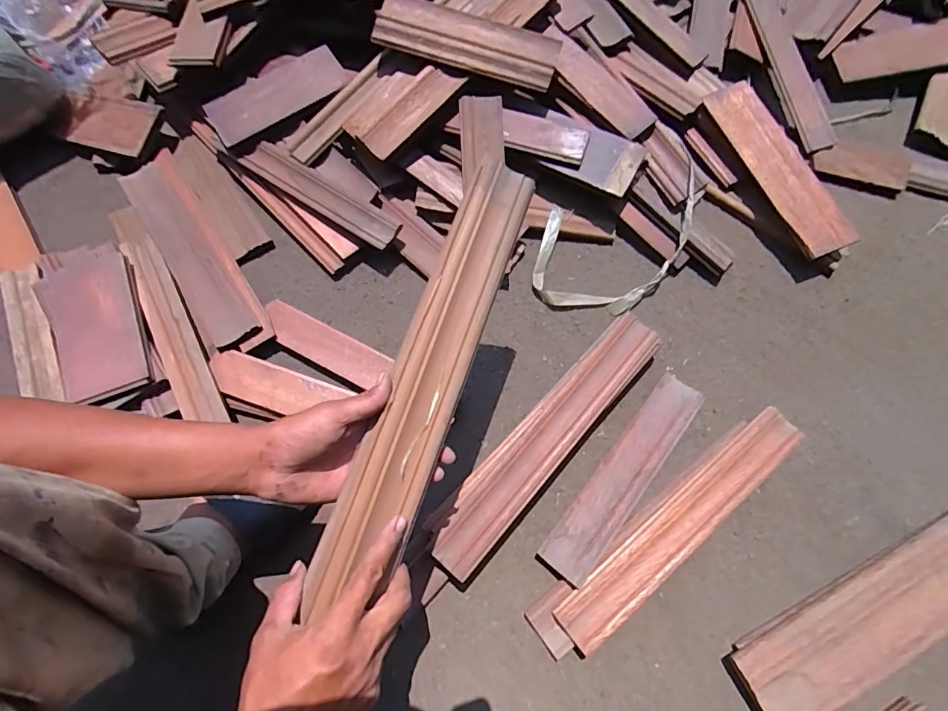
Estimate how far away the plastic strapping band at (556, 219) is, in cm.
72.2
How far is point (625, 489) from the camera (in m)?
0.61
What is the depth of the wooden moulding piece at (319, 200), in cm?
70.8
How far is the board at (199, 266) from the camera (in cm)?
68.7
